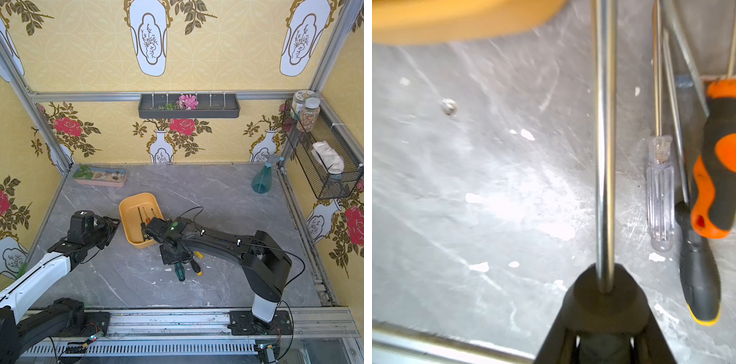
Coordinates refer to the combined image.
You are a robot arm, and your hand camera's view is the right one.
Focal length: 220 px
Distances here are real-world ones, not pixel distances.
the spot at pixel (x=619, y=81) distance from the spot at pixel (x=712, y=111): 2.2 inches
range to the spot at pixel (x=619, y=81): 5.1 inches
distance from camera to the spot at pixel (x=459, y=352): 8.7 inches
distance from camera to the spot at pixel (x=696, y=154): 5.1 inches
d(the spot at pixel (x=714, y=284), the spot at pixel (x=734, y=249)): 1.4 inches
